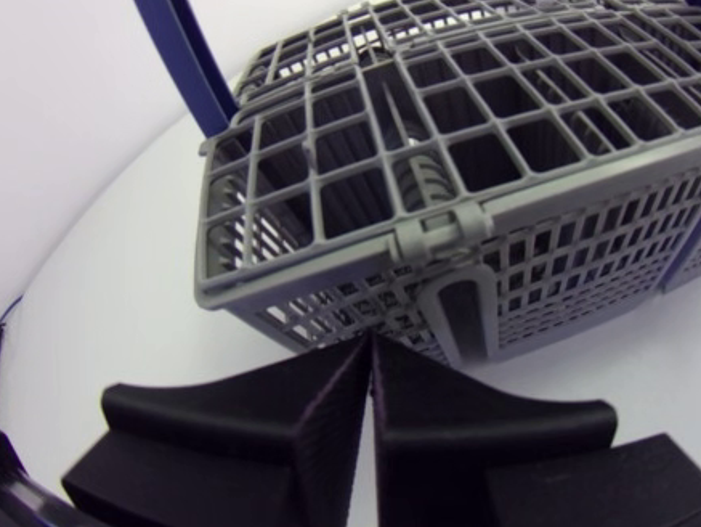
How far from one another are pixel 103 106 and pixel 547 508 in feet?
1.94

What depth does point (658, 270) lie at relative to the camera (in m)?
0.11

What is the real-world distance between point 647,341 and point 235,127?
0.661 feet

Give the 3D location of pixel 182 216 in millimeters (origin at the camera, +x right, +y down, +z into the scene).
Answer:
(-165, -44, 325)

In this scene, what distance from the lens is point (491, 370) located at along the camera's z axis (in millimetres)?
158

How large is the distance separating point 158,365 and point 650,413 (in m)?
0.31

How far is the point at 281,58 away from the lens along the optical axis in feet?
0.48

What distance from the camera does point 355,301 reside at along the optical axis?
0.322ft

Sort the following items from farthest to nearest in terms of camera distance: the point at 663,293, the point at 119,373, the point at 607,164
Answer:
the point at 119,373, the point at 663,293, the point at 607,164

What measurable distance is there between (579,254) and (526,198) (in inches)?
1.73

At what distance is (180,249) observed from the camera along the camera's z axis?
0.977ft

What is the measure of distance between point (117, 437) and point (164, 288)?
0.887 ft

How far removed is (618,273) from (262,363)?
0.19 m

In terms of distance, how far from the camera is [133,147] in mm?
470

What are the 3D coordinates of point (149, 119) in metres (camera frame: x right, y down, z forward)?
(-0.310, -0.210, 0.461)

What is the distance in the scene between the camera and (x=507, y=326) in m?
0.13

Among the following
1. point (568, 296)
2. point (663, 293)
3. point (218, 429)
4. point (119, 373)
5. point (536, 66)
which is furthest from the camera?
point (119, 373)

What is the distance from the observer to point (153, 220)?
0.35m

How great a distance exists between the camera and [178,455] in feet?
0.13

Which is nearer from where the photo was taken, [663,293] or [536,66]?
[536,66]

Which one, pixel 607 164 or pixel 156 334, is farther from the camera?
pixel 156 334

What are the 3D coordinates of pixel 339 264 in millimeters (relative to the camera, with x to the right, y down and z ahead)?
(-2, 0, 74)
